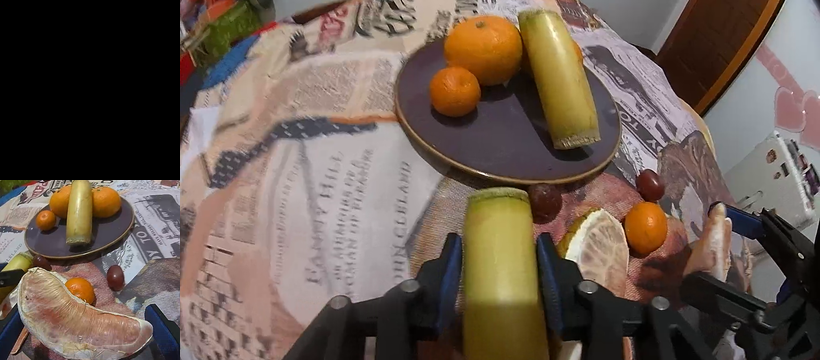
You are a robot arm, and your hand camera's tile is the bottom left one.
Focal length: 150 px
(1) Let me know the depth of the loose mandarin at (x=80, y=289). Answer in mm. Digits only.
Solution: 141
(2) What's the distance from my viewpoint to the peeled pomelo segment at (x=80, y=326), in mm? Digits only.
Solution: 91
(3) How far is pixel (x=29, y=212) from where the picture was taken, in mm? Digits only.
Solution: 310
(4) For this image, is pixel (x=70, y=256) less than 400 millimetres away from the camera? Answer yes or no.
Solution: Yes.
(5) Depth ordering question: pixel (x=99, y=351) in front of pixel (x=82, y=188) relative to the camera? Answer yes or no.
Solution: Yes.
(6) distance from camera to pixel (x=98, y=278), in mm? Digits only.
Solution: 172
